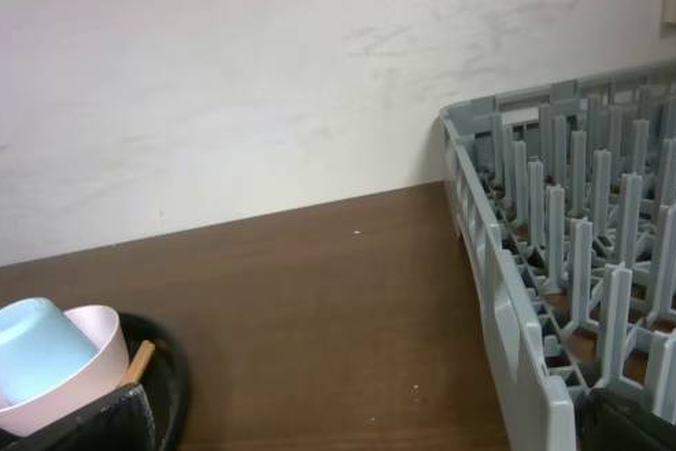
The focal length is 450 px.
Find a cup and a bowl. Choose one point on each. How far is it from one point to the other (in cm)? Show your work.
Cup: pixel (32, 348), depth ≈ 32.6 cm
Bowl: pixel (23, 417), depth ≈ 31.7 cm
Difference in the image plane ≈ 4.7 cm
Depth difference = 32.6 − 31.7 = 0.9 cm
Distance = √(difference in the image plane² + depth difference²) = √(4.7² + 0.9²) = 4.8 cm
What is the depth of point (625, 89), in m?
0.53
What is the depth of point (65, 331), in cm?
34.9
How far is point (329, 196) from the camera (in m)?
0.63
